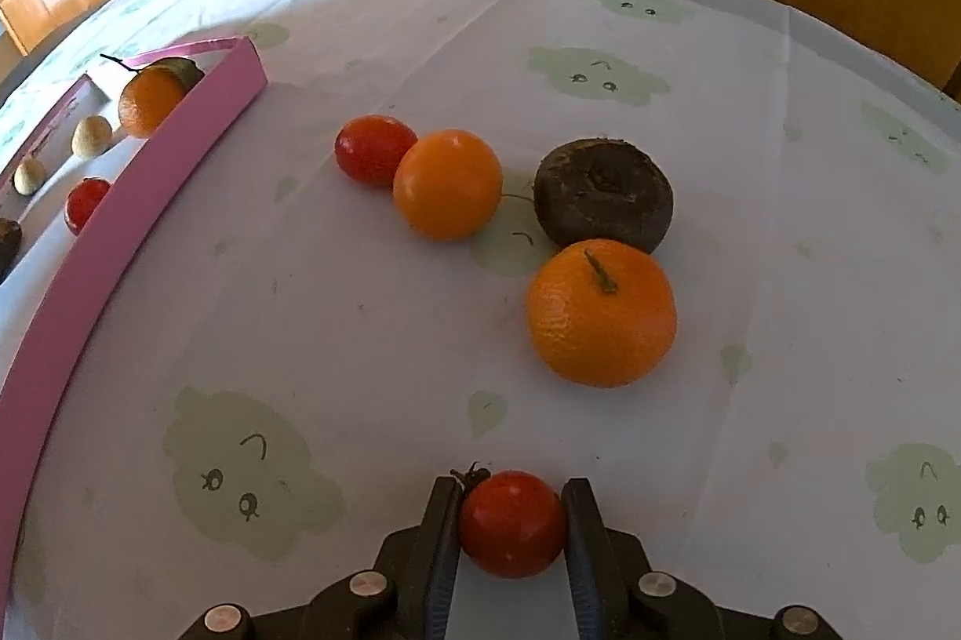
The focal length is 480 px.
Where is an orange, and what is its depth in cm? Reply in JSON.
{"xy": [601, 314], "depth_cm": 11.3}
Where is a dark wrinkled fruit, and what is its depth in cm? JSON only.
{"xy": [592, 186], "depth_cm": 13.9}
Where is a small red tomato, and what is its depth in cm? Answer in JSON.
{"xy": [510, 515], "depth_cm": 10.7}
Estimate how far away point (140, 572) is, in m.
0.111
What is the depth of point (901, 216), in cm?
16.8
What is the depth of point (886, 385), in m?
0.138
